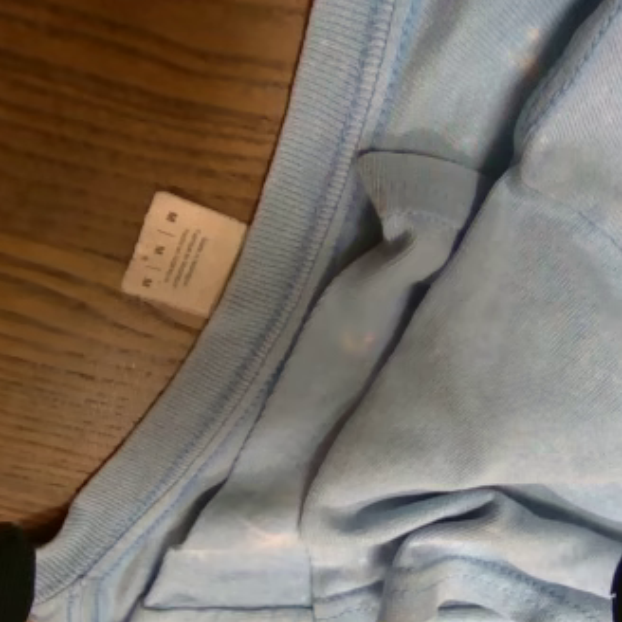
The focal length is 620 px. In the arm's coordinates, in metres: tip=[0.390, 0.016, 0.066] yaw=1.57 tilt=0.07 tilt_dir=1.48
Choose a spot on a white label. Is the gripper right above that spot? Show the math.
White label: pixel (188, 245)
Going straight down, the gripper lands at: (307, 355)
Gap right in the image ~ -0.028 m
Gap up in the image ~ 0.027 m
Image right, in the arm's axes = (cos(yaw), sin(yaw)) = (cos(1.57), sin(1.57)) = (0.001, 1.000)
Image up, in the arm's axes = (-sin(yaw), cos(yaw)) = (-1.000, 0.001)
Move = gap right * image right + gap up * image up = -0.028 * (0.001, 1.000) + 0.027 * (-1.000, 0.001) = (-0.027, -0.028) m
Target = tip + move = (0.390, 0.016) + (-0.027, -0.028) = (0.363, -0.012) m
Length of the move = sqrt((-0.027)**2 + (-0.028)**2) = 0.039 m
Lined up (within 0.02 m)? 0.039 >= 0.02, so no
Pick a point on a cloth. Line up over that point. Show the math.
Cloth: pixel (602, 361)
Going straight down, the gripper lands at: (307, 355)
Gap right in the image ~ 0.069 m
Gap up in the image ~ 0.004 m
Image right, in the arm's axes = (cos(yaw), sin(yaw)) = (cos(1.57), sin(1.57)) = (0.001, 1.000)
Image up, in the arm's axes = (-sin(yaw), cos(yaw)) = (-1.000, 0.001)
Move = gap right * image right + gap up * image up = 0.069 * (0.001, 1.000) + 0.004 * (-1.000, 0.001) = (-0.004, 0.069) m
Target = tip + move = (0.390, 0.016) + (-0.004, 0.069) = (0.386, 0.085) m
Length of the move = sqrt((-0.004)**2 + 0.069**2) = 0.069 m
Lined up already (within 0.02 m)? 0.069 >= 0.02, so no
